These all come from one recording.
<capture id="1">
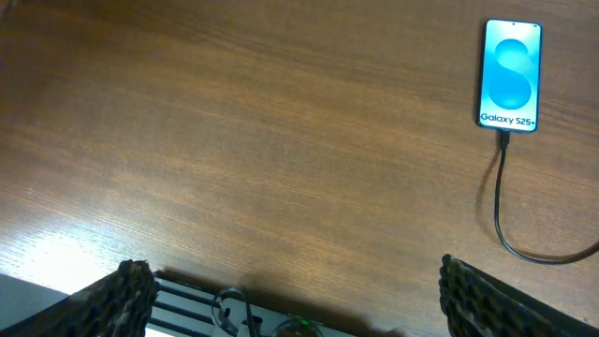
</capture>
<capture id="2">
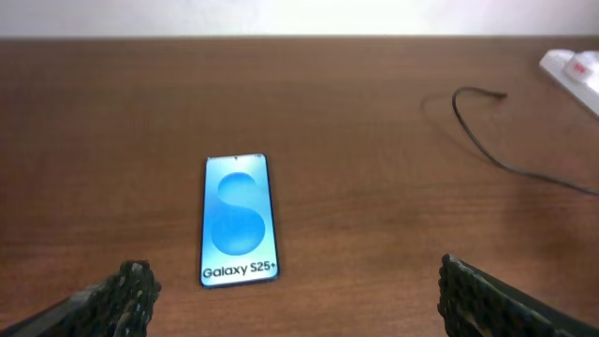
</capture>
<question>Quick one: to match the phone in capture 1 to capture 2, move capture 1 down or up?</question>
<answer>down</answer>
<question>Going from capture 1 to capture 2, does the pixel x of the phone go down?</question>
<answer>yes</answer>
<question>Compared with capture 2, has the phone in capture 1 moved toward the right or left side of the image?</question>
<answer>right</answer>
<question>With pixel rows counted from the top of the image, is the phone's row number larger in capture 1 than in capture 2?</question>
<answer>no</answer>
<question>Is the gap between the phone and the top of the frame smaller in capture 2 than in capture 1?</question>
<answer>no</answer>
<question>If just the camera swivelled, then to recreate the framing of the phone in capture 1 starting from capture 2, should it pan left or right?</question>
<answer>left</answer>
